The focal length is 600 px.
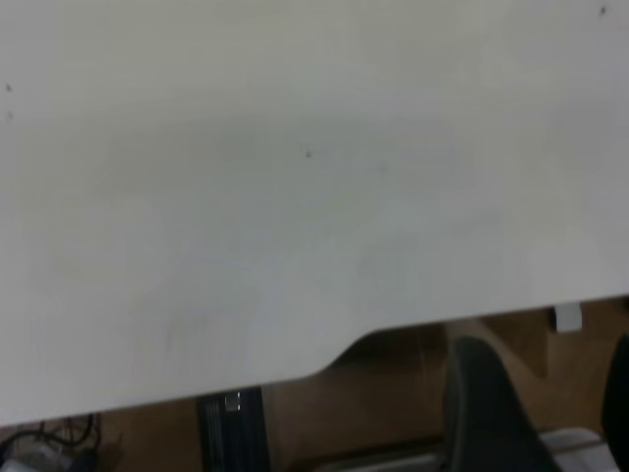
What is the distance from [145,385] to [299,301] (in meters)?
0.11

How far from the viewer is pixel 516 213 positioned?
45.5 centimetres

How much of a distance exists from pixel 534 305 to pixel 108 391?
0.986ft

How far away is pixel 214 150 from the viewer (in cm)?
43.1

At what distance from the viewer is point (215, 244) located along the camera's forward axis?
41.7 cm

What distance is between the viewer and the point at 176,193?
420 millimetres

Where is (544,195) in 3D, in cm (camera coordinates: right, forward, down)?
(17.0, 46.2, -3.7)

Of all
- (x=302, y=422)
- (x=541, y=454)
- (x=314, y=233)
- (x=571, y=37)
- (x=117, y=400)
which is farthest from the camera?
(x=302, y=422)

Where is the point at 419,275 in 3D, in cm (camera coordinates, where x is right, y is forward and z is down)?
(7.1, 43.4, 2.4)

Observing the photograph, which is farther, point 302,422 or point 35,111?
point 302,422

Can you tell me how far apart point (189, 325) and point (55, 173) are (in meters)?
0.14

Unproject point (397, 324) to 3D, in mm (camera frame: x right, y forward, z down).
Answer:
(54, 424, 57)

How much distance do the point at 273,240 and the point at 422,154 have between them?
0.13m

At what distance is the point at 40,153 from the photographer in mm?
412

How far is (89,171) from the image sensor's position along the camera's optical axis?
41.5 centimetres

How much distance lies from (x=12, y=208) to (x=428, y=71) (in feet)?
1.03

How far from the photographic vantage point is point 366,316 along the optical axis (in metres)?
0.42

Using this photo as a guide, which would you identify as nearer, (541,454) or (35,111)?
(541,454)

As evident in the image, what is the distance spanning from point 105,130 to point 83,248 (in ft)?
0.28

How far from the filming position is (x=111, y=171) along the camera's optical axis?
417mm

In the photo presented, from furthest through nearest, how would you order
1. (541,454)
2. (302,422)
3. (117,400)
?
1. (302,422)
2. (117,400)
3. (541,454)

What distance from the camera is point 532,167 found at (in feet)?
1.52
